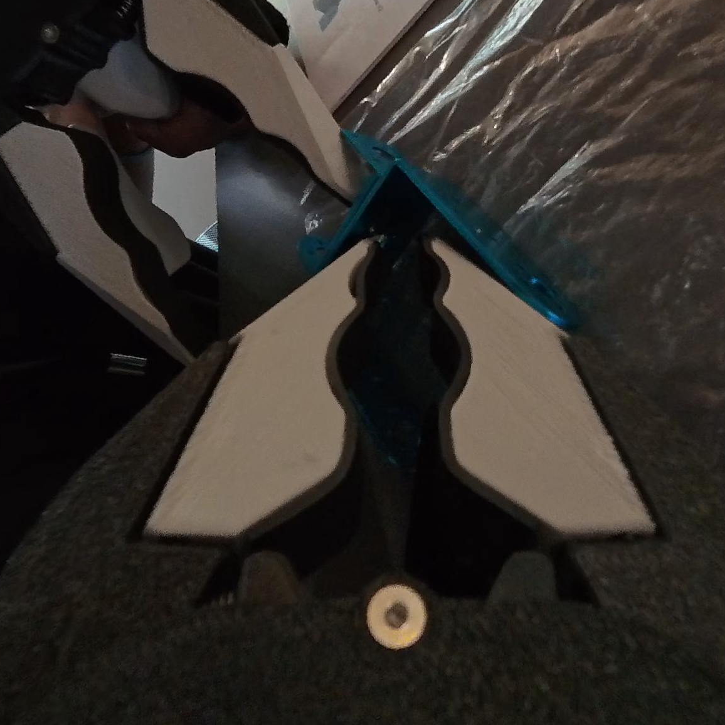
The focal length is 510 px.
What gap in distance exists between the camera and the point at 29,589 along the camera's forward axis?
6.5 cm

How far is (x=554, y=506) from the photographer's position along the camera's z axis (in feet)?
0.221

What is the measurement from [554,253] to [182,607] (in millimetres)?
109

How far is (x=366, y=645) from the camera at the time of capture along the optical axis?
0.054 meters

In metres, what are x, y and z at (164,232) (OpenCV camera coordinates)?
(-0.080, -0.056, 0.208)

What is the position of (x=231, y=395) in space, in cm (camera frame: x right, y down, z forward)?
(-2.1, 0.4, 8.7)

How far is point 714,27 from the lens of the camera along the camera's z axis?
0.317 feet

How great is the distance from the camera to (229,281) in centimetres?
25.3

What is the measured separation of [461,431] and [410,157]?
0.390 ft

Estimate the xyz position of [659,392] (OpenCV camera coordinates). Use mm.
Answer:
(65, 6, 106)

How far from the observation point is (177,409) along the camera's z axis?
0.278 ft

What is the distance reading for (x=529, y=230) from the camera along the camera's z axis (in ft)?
0.428

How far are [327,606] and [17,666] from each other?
0.104 feet

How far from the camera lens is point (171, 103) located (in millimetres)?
182

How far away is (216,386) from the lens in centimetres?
8.9
